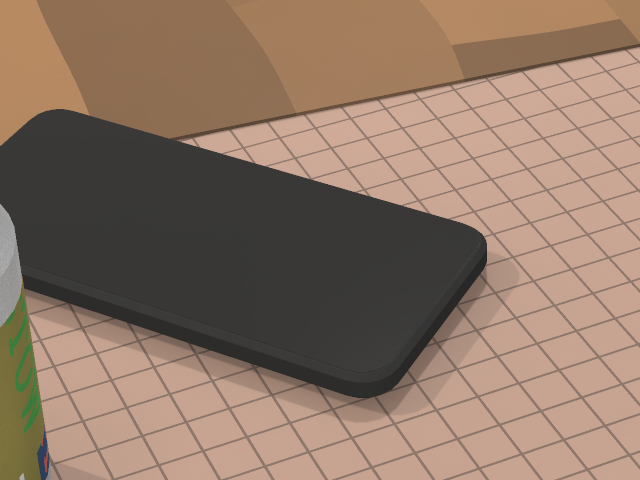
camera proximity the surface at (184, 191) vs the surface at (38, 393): The surface at (38, 393)
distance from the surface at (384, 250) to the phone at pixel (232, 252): 1.6 in
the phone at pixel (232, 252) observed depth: 21.8 in
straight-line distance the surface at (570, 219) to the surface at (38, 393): 6.9 in
